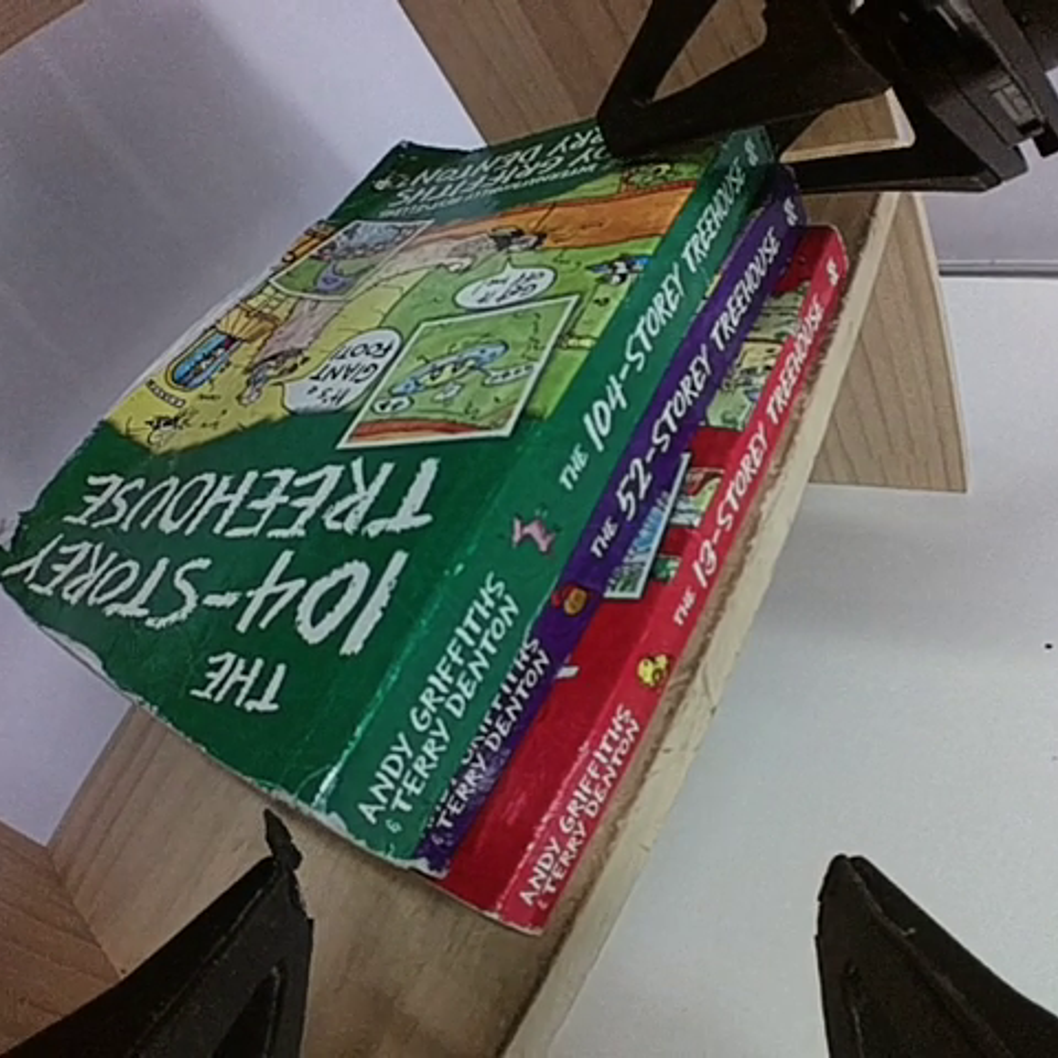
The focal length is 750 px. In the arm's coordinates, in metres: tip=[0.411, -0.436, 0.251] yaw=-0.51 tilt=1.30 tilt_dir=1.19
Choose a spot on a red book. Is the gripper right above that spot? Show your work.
Red book: pixel (514, 860)
Going straight down, the gripper lands at: (826, 1046)
Gap right in the image ~ -0.015 m
Gap up in the image ~ 0.014 m
Image right, in the arm's axes = (cos(yaw), sin(yaw)) = (cos(-0.51), sin(-0.51)) = (0.873, -0.488)
Image up, in the arm's axes = (-sin(yaw), cos(yaw)) = (0.488, 0.873)
Move = gap right * image right + gap up * image up = -0.015 * (0.873, -0.488) + 0.014 * (0.488, 0.873) = (-0.006, 0.020) m
New position = tip + move = (0.411, -0.436) + (-0.006, 0.020) = (0.405, -0.416) m
Length of the move = sqrt((-0.006)**2 + 0.020**2) = 0.021 m
Lined up (within 0.02 m)? 0.021 >= 0.02, so no
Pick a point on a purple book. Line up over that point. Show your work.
Purple book: pixel (646, 472)
Going straight down, the gripper lands at: (826, 1046)
Gap right in the image ~ 0.019 m, ignoring height (the point only appears left of the landing spot because of the viewpoint)
Gap up in the image ~ 0.079 m
Image right, in the arm's axes = (cos(yaw), sin(yaw)) = (cos(-0.51), sin(-0.51)) = (0.873, -0.488)
Image up, in the arm's axes = (-sin(yaw), cos(yaw)) = (0.488, 0.873)
Move = gap right * image right + gap up * image up = 0.019 * (0.873, -0.488) + 0.079 * (0.488, 0.873) = (0.055, 0.060) m
New position = tip + move = (0.411, -0.436) + (0.055, 0.060) = (0.466, -0.376) m
Length of the move = sqrt(0.055**2 + 0.060**2) = 0.081 m
Lined up to begin with (within 0.02 m)? 0.081 >= 0.02, so no
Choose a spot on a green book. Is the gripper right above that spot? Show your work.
Green book: pixel (309, 538)
Going straight down, the gripper lands at: (826, 1046)
Gap right in the image ~ -0.029 m
Gap up in the image ~ 0.051 m
Image right, in the arm's axes = (cos(yaw), sin(yaw)) = (cos(-0.51), sin(-0.51)) = (0.873, -0.488)
Image up, in the arm's axes = (-sin(yaw), cos(yaw)) = (0.488, 0.873)
Move = gap right * image right + gap up * image up = -0.029 * (0.873, -0.488) + 0.051 * (0.488, 0.873) = (0.000, 0.059) m
New position = tip + move = (0.411, -0.436) + (0.000, 0.059) = (0.411, -0.377) m
Length of the move = sqrt(0.000**2 + 0.059**2) = 0.059 m
Lined up (within 0.02 m)? 0.059 >= 0.02, so no
